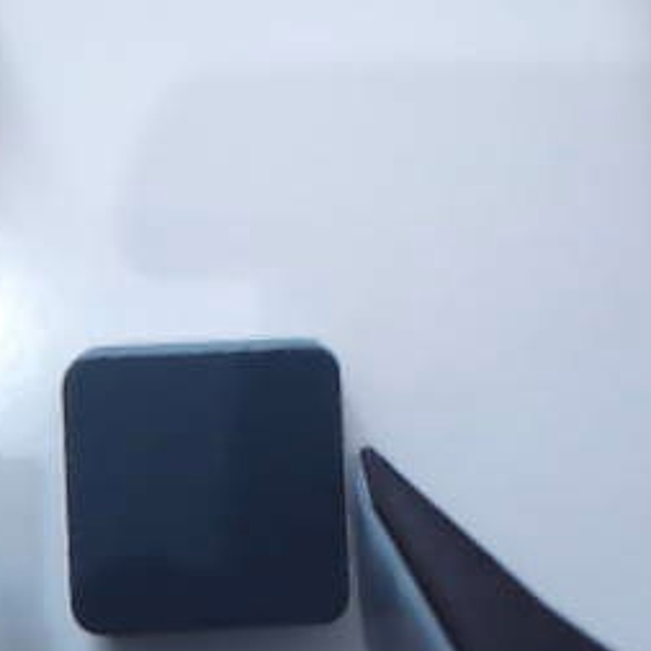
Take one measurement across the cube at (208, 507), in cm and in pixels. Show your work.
True size ≈ 3.6 cm
Opposite edges: (202, 343), (213, 631)
Size in the image = √((213 - 202)² + (631 - 343)²) = 288 px
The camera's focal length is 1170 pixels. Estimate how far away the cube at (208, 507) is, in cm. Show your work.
Depth = focal length × true size / size in the image = 1170 × 3.6 / 288 = 14.6 cm
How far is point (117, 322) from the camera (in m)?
0.158
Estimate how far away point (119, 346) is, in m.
0.158
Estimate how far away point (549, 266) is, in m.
0.156
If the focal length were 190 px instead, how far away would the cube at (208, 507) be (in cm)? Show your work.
Depth = focal length × true size / size in the image = 190 × 3.6 / 288 = 2.4 cm
